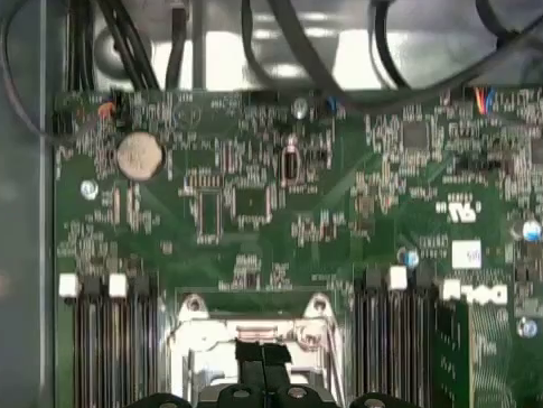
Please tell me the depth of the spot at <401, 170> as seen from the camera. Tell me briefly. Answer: Its depth is about 206 mm.
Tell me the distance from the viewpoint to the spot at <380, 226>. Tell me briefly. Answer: Somewhere near 205 mm.
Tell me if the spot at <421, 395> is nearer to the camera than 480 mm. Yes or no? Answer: Yes
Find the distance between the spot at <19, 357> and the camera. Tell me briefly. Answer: Roughly 168 mm.
